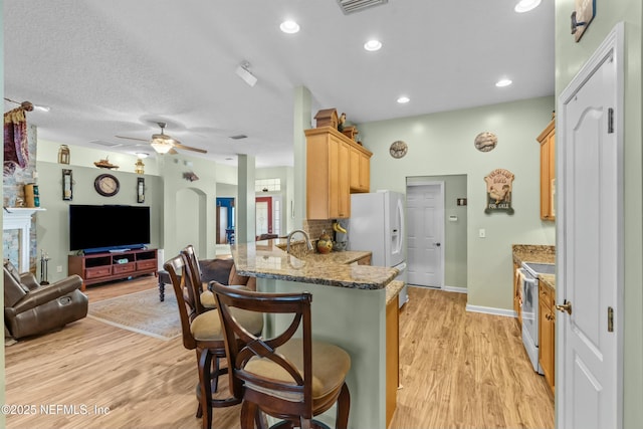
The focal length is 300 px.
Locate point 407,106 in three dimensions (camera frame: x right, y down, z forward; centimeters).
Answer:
(121, -151, 418)

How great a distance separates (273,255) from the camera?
2371 mm

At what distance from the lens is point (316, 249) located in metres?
3.85

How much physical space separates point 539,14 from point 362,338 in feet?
8.81

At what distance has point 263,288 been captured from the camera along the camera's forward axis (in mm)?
1835

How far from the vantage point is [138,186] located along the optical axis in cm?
670

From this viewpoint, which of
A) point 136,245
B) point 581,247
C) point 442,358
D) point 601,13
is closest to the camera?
point 601,13

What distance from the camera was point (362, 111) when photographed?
4324 mm

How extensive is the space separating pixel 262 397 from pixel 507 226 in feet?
13.1

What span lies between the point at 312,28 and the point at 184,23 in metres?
1.02

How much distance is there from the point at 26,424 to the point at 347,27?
369 cm

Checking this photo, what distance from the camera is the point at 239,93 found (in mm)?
3777

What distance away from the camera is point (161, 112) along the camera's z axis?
14.3ft

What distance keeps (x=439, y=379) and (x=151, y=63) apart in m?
4.01

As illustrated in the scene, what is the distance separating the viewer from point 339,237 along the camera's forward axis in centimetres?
438

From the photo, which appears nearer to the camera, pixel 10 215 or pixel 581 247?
pixel 581 247

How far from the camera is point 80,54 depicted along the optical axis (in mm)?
2809

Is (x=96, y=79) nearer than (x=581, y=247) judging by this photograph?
No

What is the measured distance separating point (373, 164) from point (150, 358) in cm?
387

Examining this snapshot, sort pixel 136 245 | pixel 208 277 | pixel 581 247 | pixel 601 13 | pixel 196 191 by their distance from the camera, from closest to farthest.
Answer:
1. pixel 601 13
2. pixel 581 247
3. pixel 208 277
4. pixel 136 245
5. pixel 196 191

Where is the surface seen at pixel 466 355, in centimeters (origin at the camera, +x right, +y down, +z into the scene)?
(142, 138, 292)

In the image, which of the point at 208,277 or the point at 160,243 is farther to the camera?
the point at 160,243

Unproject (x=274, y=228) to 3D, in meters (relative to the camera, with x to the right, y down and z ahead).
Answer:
(-1.54, 0.46, 9.80)
